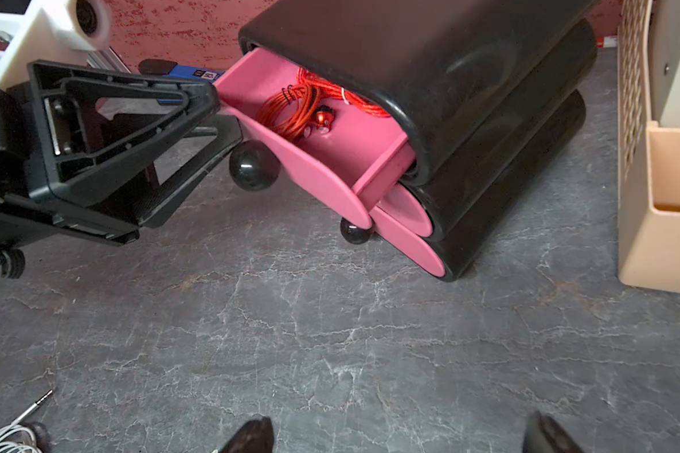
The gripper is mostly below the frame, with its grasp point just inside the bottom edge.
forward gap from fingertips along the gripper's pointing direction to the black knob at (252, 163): 17 centimeters
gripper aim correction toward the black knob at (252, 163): left by 9 centimeters and up by 1 centimeter
